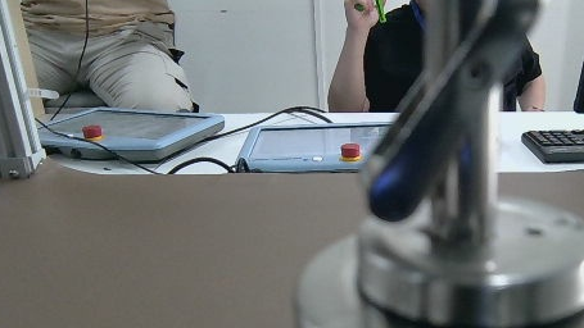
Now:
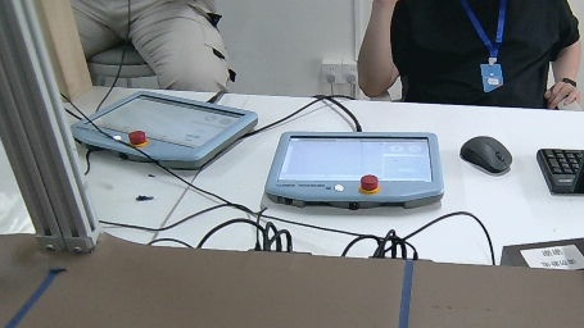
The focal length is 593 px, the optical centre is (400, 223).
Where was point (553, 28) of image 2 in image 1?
[518, 58]
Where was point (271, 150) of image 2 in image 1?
[240, 145]
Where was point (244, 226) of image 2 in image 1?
hidden
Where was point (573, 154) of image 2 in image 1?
[560, 133]
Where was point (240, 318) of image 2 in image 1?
[213, 217]
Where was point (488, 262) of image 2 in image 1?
hidden
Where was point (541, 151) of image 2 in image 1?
[525, 134]
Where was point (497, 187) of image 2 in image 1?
hidden
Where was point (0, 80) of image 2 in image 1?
out of view
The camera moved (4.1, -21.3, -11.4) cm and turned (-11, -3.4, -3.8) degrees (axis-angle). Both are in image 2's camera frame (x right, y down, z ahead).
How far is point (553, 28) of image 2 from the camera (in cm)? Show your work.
In image 1: (518, 58)
Lens distortion: small
Without the rotation = (518, 58) rotated by (11, 3.4, 3.8) degrees = (581, -66)
Disparity in y = -66 − 28 = -94 px
Pixels from centre = -66 − 223 = -289 px
Depth = (focal length × move down − pixels from centre × move ahead) / disparity = (593 × (-21.3) − (-289) × (-11.4)) / (-94) = (-12630.9 − 3294.6) / (-94) = -15925.5 / (-94) = 169.4 cm
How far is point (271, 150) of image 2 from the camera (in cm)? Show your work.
In image 1: (240, 145)
Lens distortion: small
Without the rotation = (240, 145) rotated by (11, 3.4, 3.8) degrees = (280, 17)
Disparity in y = 17 − 150 = -133 px
Pixels from centre = 17 − 223 = -206 px
Depth = (focal length × move down − pixels from centre × move ahead) / disparity = (593 × (-21.3) − (-206) × (-11.4)) / (-133) = (-12630.9 − 2348.4) / (-133) = -14979.3 / (-133) = 112.6 cm
